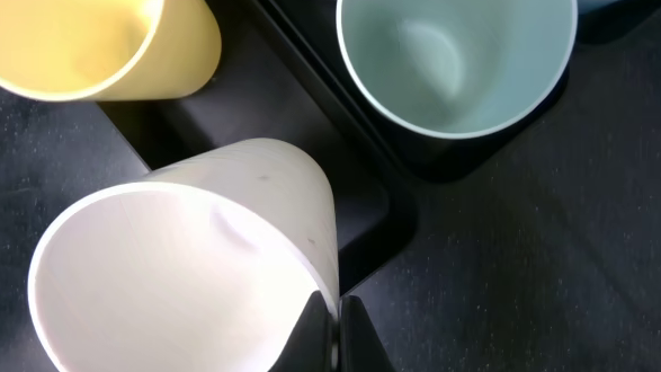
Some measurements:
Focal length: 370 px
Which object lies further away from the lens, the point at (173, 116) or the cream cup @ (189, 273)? the point at (173, 116)
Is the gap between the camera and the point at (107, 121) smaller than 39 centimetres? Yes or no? yes
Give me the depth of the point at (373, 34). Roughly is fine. about 19 centimetres
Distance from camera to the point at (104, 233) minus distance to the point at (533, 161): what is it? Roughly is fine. about -10 centimetres
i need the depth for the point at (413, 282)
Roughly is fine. about 21 centimetres
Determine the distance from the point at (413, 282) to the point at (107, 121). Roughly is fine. about 20 centimetres
